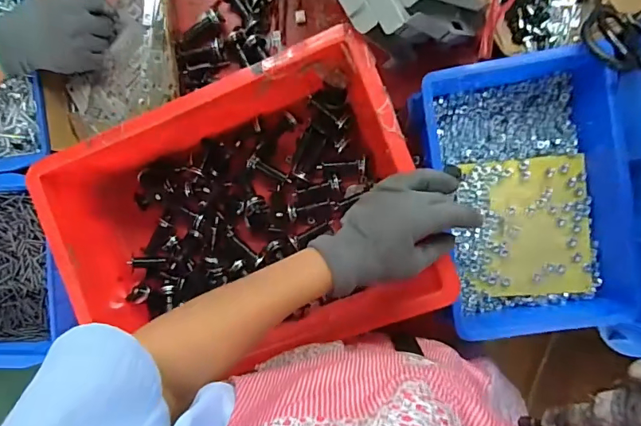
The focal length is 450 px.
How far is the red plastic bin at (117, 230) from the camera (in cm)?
55.7
